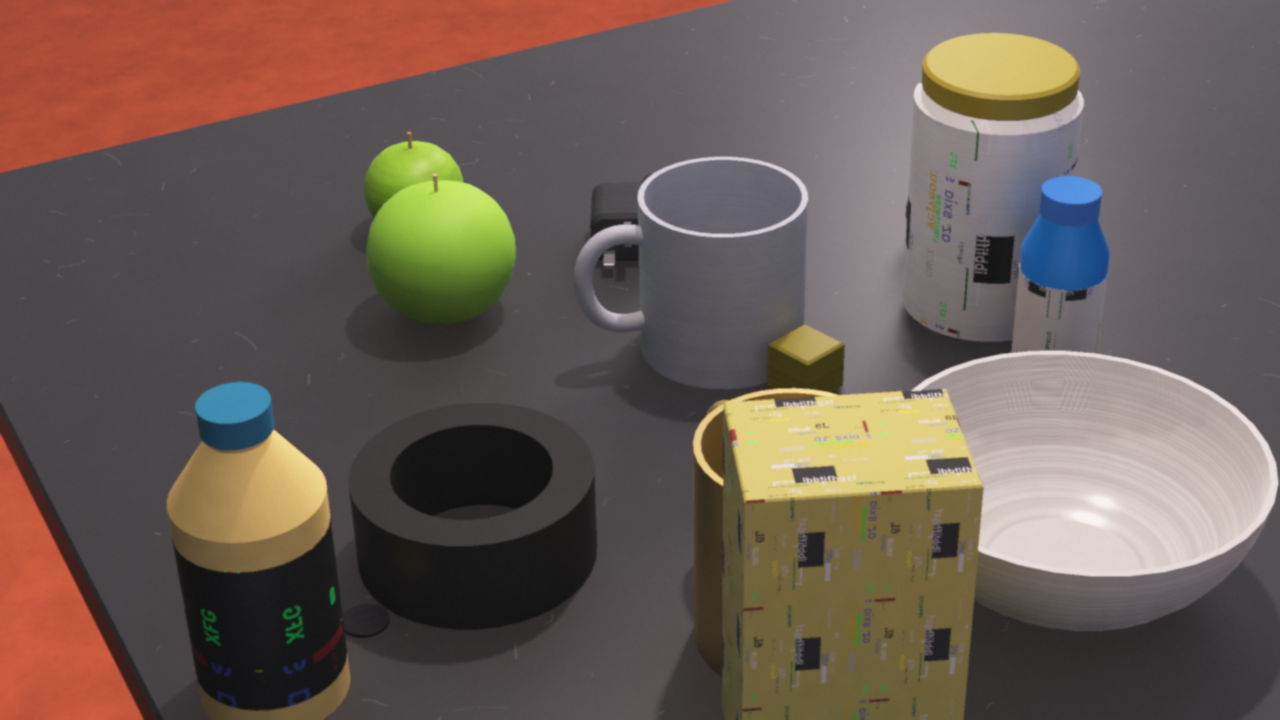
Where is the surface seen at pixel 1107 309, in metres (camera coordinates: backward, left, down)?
(-1.160, -0.264, -0.028)

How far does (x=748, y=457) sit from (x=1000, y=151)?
0.355 metres

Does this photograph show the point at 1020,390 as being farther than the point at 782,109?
No

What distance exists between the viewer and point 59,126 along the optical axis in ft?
9.336

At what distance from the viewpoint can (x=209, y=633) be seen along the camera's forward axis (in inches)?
33.60

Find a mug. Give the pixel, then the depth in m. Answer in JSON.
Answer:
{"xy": [710, 278], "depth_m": 1.062}

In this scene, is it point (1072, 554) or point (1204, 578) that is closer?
point (1204, 578)

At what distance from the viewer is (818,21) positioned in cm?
150.9

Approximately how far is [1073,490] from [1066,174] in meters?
0.183

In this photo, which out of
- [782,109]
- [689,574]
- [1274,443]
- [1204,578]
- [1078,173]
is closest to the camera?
[1204,578]

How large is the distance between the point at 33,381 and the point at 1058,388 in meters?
0.546

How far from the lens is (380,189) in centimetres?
121.5

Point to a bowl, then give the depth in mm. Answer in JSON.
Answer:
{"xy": [1105, 486], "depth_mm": 996}

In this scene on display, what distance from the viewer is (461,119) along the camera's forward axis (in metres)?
1.382

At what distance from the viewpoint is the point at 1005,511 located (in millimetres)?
992

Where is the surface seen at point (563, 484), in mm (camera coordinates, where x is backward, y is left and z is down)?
(-947, 35, 57)

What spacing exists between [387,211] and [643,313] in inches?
6.02

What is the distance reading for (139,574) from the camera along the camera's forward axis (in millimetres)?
974

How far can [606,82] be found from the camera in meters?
1.427
